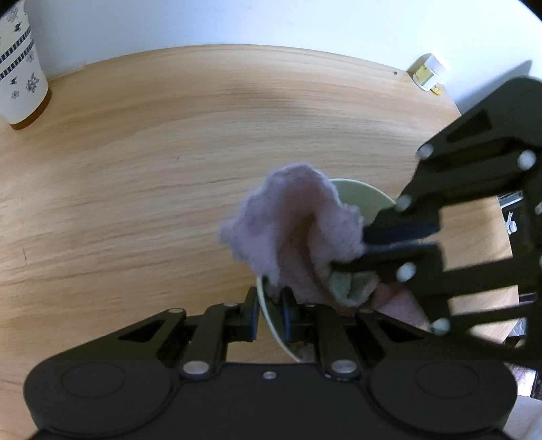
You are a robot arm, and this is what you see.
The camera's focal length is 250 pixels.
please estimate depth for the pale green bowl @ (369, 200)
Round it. 17 cm.
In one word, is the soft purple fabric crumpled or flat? Crumpled
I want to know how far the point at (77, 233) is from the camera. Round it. 16 cm.
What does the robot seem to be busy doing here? Wiping a dish with a cloth
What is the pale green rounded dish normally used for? It is normally used for holding or serving food.
